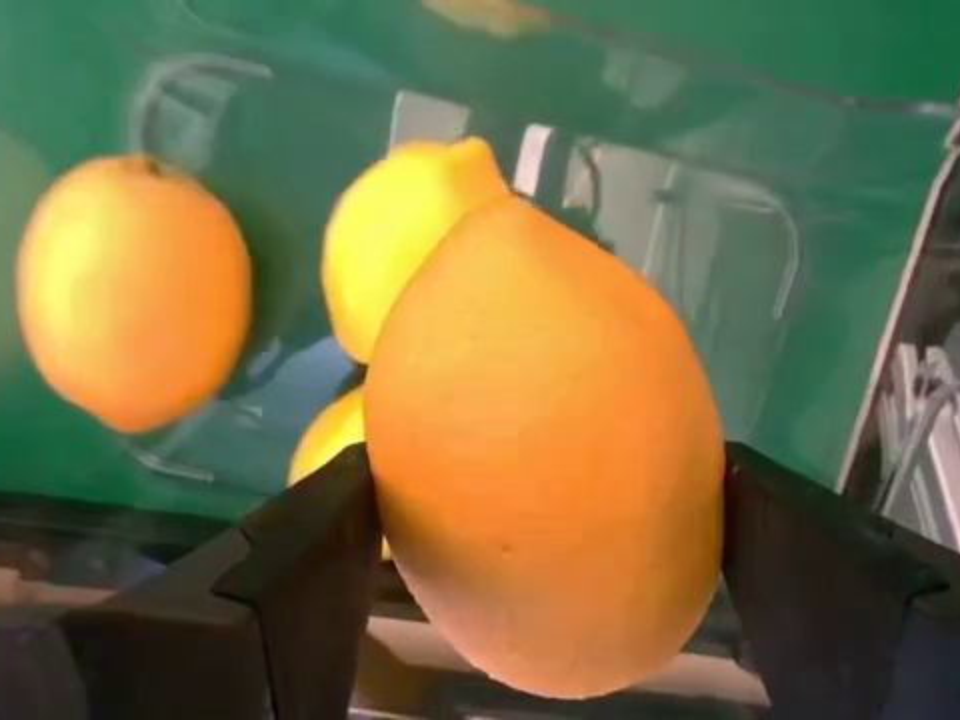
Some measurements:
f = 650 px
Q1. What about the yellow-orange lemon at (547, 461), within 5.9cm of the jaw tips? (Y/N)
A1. Y

